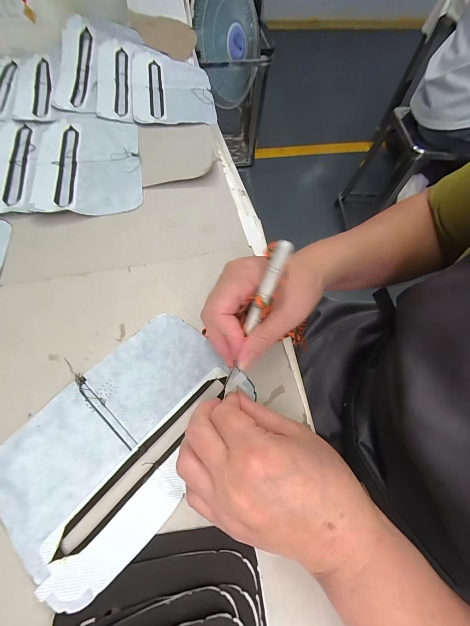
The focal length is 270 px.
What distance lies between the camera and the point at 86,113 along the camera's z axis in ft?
1.355

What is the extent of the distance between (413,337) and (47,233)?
39.3cm

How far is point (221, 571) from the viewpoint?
0.181 meters

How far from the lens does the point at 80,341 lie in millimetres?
255

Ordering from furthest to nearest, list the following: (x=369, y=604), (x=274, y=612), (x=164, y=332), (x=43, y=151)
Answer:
(x=43, y=151)
(x=164, y=332)
(x=274, y=612)
(x=369, y=604)

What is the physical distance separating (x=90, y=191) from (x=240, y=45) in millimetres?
1374

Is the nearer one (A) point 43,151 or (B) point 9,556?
(B) point 9,556

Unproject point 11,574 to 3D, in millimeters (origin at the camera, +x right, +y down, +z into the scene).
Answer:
(-154, 180, 184)

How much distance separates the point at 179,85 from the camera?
462 millimetres

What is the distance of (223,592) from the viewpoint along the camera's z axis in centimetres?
17.5

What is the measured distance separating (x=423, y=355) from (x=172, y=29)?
0.828m

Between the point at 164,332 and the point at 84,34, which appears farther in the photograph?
the point at 84,34

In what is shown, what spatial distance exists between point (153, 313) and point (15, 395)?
0.136 metres

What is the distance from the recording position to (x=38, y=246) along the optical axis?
0.301 meters

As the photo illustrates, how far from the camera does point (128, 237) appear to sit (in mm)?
309

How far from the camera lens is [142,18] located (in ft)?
1.972

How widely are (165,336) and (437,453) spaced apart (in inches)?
9.23

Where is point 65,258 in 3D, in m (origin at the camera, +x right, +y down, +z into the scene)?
(-0.187, -0.060, 0.294)

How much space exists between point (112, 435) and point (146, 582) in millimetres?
98

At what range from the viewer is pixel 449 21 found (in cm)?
129.1

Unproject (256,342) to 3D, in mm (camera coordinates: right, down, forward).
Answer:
(17, 23, 212)

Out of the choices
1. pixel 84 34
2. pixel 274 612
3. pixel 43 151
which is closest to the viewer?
pixel 274 612

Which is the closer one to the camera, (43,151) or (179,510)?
(179,510)
